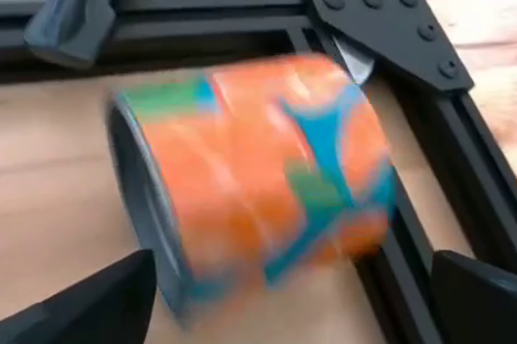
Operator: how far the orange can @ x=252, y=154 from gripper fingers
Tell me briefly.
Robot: approx 32 mm
